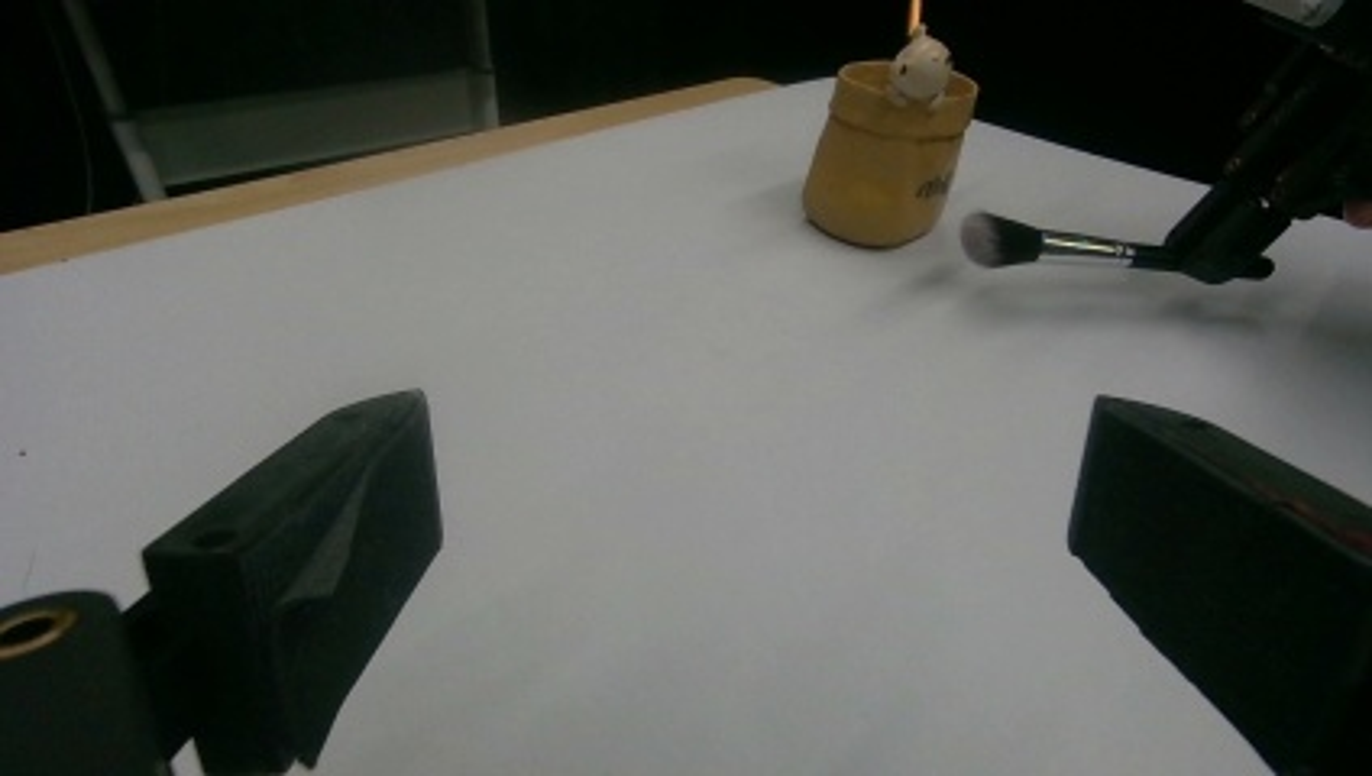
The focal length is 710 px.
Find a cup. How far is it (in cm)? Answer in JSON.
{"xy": [888, 153], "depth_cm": 34.6}
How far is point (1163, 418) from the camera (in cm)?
8.3
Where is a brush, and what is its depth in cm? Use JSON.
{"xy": [1037, 247], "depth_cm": 31.8}
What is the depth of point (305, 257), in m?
0.332
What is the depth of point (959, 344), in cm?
31.2
